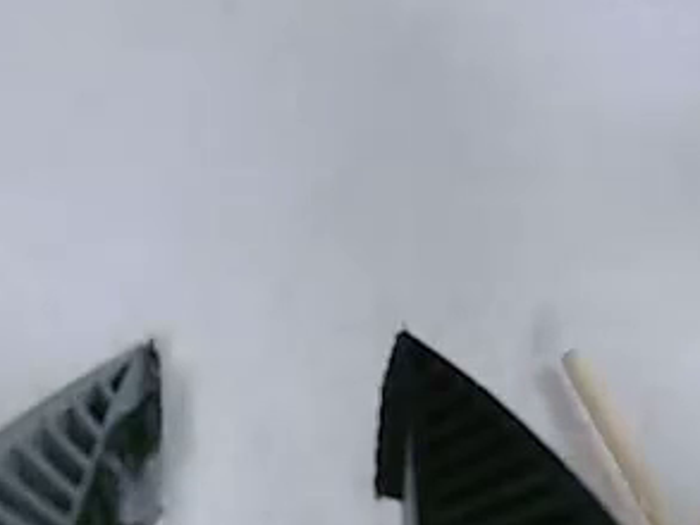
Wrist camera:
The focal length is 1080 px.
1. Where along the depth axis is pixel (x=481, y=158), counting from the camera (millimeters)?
Roughly 316 mm.
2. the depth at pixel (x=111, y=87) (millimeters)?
About 321 mm from the camera.
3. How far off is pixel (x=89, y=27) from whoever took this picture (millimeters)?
Close to 338 mm.
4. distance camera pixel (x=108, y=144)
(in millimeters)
Pixel (x=108, y=144) sits about 305 mm away.
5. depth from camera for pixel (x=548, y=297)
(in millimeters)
It's about 286 mm away.
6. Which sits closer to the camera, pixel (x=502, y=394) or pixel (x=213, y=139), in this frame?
Pixel (x=502, y=394), I think.
